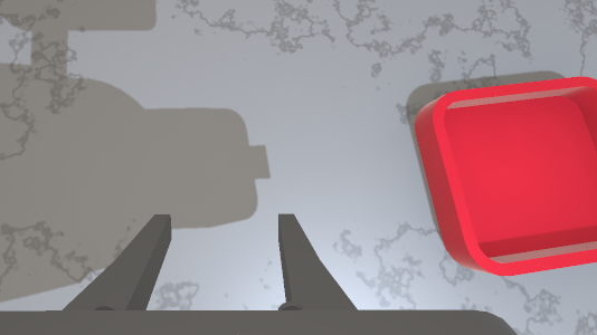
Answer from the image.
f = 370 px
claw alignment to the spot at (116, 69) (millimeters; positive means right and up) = [-68, +46]
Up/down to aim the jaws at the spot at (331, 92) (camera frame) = up
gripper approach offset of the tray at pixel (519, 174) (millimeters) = 73
